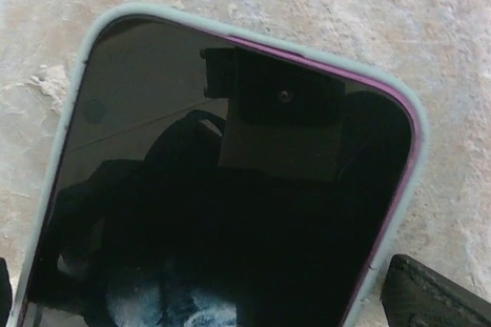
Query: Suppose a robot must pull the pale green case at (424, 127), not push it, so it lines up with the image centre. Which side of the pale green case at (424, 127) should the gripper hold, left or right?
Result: left
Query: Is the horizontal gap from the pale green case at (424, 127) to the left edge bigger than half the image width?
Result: yes
